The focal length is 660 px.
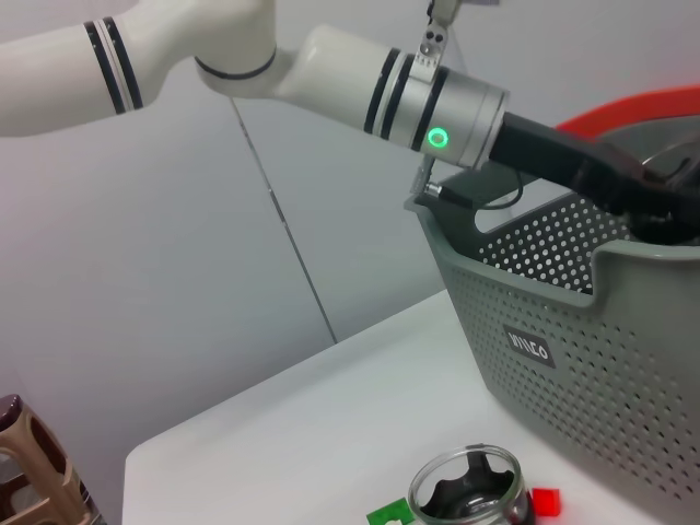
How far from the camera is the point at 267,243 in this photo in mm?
870

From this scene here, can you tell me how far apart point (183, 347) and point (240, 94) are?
503 millimetres

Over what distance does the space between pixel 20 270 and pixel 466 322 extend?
0.568 metres

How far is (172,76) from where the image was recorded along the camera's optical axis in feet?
2.593

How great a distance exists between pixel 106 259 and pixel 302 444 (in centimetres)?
36.5

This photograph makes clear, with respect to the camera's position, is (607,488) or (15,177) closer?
(607,488)

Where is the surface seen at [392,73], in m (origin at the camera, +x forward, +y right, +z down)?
(0.437, 0.024, -0.127)

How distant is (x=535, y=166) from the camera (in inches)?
17.74

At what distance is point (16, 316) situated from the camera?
2.726 feet

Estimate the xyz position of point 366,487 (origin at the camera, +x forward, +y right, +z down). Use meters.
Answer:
(0.550, 0.009, 0.182)

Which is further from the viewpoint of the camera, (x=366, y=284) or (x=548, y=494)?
(x=366, y=284)

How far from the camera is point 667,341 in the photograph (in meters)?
0.309

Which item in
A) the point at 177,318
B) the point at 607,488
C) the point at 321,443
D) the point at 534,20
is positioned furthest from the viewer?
the point at 177,318

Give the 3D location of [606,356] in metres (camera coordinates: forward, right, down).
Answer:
(0.363, 0.136, 0.048)

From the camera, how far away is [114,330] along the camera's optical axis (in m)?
0.860

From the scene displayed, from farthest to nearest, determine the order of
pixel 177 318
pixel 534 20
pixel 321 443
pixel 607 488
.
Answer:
1. pixel 177 318
2. pixel 534 20
3. pixel 321 443
4. pixel 607 488

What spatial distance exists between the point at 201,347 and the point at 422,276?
0.317 metres

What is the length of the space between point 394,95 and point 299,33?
419 millimetres

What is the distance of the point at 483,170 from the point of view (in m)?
0.595

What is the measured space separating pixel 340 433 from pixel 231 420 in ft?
0.590

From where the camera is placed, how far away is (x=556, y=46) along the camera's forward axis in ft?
2.494

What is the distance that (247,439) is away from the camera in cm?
71.3

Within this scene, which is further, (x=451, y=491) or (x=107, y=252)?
(x=107, y=252)
